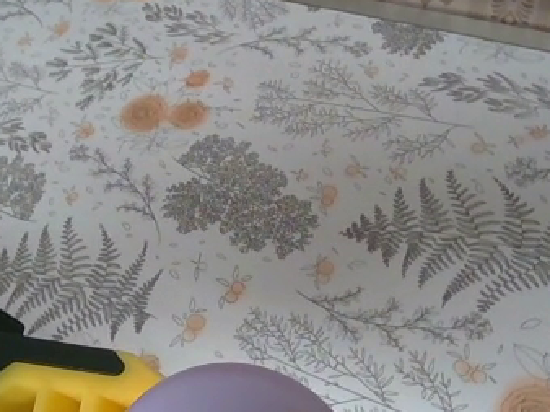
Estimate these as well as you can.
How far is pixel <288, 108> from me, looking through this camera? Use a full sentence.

Pixel <288, 108> is at a depth of 515mm.

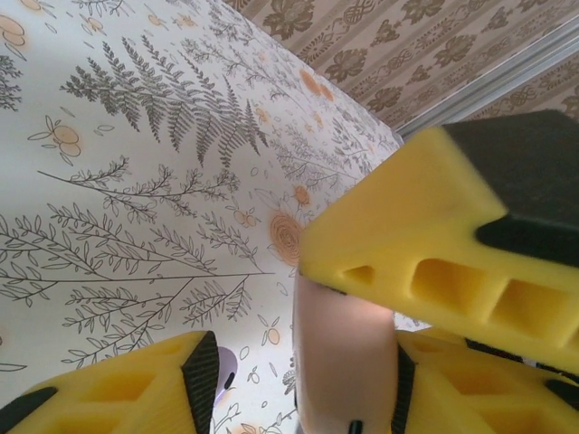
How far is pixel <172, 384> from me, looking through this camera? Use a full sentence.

Pixel <172, 384> is at a depth of 72mm.

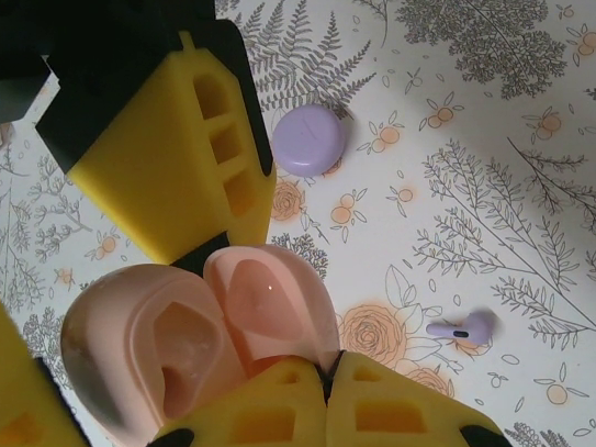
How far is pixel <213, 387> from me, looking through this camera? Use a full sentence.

Pixel <213, 387> is at a depth of 79mm.

